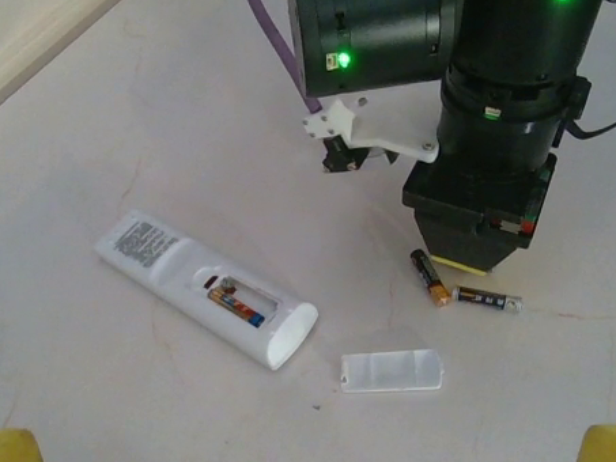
(1) Report the 3D vector pointing from the gripper's fingertips to the remote control. Axes: x forward, y left, z up. Units: centimetres.
Solution: (26.7, 6.4, 1.2)
